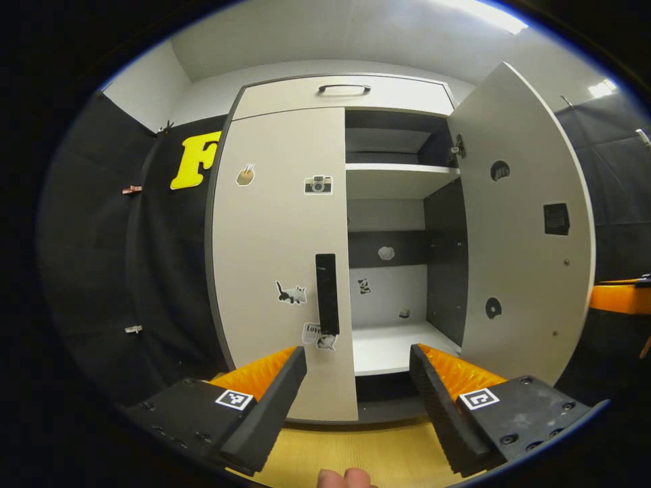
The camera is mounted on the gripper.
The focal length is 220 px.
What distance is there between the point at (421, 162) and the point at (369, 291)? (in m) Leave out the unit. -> 0.483
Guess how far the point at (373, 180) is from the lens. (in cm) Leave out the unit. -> 46.0
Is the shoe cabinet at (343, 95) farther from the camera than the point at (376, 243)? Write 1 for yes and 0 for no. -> 0
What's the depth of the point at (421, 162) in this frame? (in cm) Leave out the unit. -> 57.6
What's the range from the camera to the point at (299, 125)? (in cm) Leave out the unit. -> 37.6
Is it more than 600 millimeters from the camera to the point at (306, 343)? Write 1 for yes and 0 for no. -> 0
